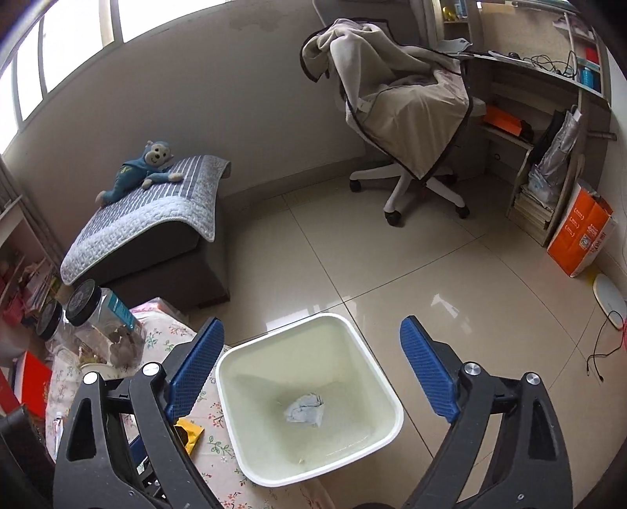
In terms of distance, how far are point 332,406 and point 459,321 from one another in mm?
414

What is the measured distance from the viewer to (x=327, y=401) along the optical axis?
483 millimetres

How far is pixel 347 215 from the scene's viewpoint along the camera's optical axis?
100.8cm

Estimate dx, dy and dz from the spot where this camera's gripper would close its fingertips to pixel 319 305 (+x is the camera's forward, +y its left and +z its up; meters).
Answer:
(0.576, -0.017, -0.111)

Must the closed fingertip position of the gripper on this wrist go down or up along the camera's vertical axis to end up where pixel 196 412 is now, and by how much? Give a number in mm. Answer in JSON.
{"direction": "down", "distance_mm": 193}

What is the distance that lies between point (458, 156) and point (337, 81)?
0.73m

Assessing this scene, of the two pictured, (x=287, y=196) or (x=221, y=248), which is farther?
(x=287, y=196)

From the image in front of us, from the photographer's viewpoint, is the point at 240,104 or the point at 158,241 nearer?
the point at 158,241

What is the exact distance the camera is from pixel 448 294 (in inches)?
25.62

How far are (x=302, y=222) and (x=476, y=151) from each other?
1.06m

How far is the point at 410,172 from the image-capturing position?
0.67 metres

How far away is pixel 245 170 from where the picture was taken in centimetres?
110.9

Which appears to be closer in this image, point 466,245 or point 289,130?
point 466,245

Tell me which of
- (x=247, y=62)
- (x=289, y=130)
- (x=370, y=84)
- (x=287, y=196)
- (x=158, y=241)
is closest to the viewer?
(x=158, y=241)

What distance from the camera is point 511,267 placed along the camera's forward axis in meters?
0.66

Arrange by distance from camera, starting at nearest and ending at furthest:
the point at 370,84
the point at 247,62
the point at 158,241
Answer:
1. the point at 158,241
2. the point at 370,84
3. the point at 247,62

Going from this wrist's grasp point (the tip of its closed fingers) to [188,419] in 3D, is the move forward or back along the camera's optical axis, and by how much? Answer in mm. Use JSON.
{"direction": "forward", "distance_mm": 131}

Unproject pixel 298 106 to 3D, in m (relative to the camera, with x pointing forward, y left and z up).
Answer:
(0.993, 0.071, 0.710)

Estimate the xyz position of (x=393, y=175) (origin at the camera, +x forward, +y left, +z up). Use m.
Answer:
(1.046, -0.373, 0.378)

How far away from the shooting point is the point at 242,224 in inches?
43.20

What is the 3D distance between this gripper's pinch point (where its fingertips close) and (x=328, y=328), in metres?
0.26

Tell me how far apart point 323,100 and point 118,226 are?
1.03 metres

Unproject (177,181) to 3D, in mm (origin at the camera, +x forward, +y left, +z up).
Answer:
(617, 408, 224)

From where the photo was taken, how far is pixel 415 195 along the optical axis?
1049mm

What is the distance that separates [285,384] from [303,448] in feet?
0.54

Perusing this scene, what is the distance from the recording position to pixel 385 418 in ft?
0.96

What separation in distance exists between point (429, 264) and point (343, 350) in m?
0.50
